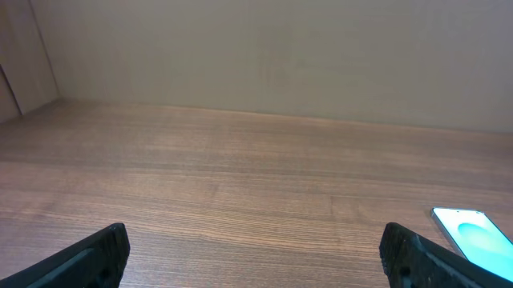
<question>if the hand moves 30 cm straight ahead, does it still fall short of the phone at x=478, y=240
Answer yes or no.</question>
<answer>No.</answer>
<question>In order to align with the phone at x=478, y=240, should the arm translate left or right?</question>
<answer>right</answer>
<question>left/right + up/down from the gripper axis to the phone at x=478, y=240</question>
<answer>26.9 cm right / 17.1 cm down.</answer>
